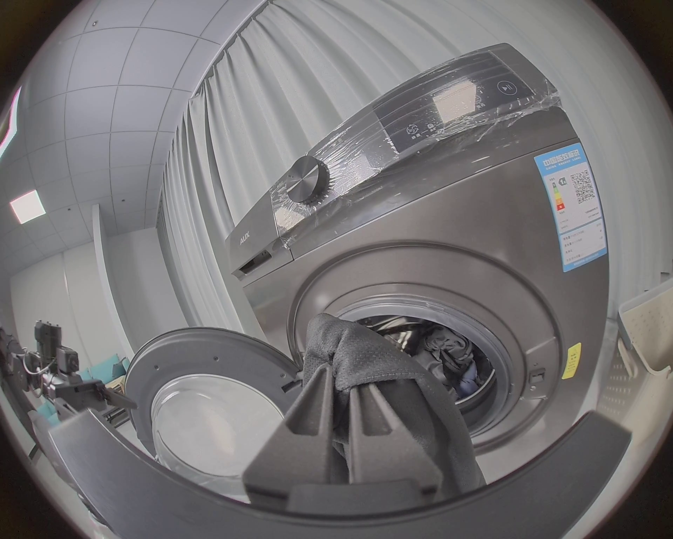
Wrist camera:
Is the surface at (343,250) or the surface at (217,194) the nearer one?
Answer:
The nearer one is the surface at (343,250).
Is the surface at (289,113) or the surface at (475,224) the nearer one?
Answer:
The nearer one is the surface at (475,224).
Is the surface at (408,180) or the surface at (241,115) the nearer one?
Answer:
The nearer one is the surface at (408,180).
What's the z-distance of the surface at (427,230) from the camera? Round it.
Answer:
17 cm or so.
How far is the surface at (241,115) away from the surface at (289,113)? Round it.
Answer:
That's roughly 44 cm.
